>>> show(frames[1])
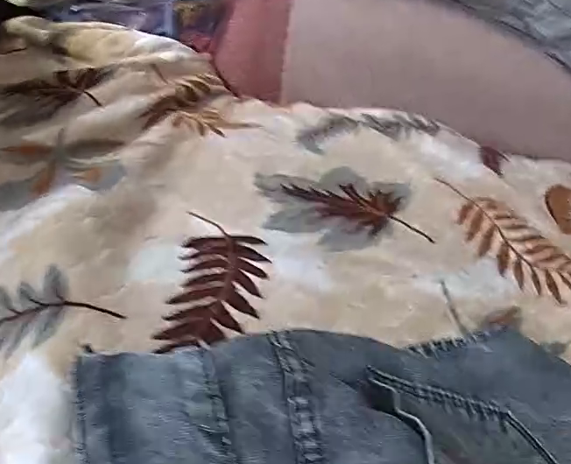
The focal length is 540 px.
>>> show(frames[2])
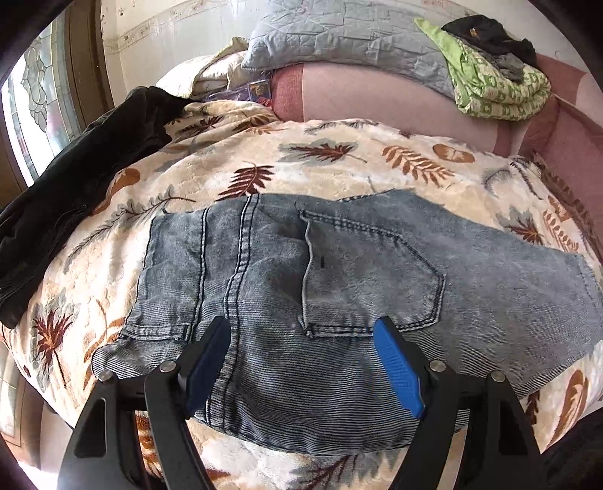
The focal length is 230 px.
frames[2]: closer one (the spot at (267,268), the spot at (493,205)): The spot at (267,268).
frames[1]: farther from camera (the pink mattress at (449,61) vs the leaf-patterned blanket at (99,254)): The pink mattress.
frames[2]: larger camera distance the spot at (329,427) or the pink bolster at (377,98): The pink bolster at (377,98).
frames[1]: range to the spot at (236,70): 68.7 cm.
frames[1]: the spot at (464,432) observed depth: 26.9 cm.
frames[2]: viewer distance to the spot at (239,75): 48.8 cm.
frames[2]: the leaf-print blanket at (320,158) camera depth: 35.5 cm.
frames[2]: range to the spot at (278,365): 11.3 cm.
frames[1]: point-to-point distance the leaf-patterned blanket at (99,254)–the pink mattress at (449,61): 53.3 cm.
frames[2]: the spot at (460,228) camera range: 22.1 cm.
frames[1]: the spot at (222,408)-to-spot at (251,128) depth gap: 34.7 cm.
